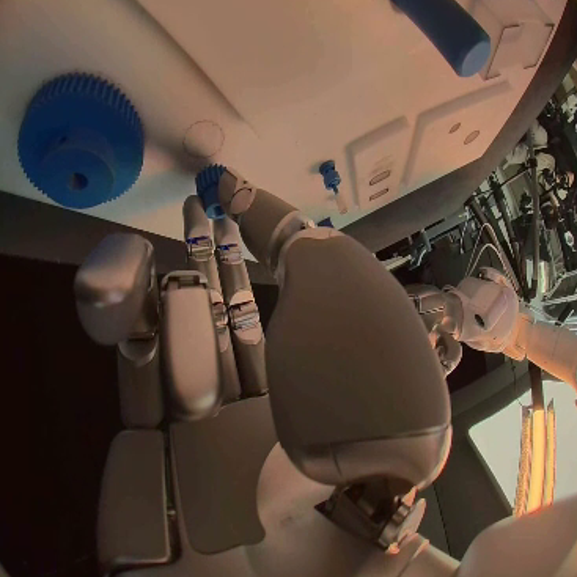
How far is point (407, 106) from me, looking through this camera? Roughly 11.8 centimeters from the viewpoint.
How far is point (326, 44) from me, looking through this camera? Roughly 6.5 centimeters from the viewpoint.
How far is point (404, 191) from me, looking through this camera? Roughly 25.8 centimeters from the viewpoint.
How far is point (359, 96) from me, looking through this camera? Roughly 10.1 centimeters from the viewpoint.
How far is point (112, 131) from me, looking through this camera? Roughly 5.5 centimeters from the viewpoint.
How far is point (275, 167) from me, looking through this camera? Roughly 14.1 centimeters from the viewpoint.
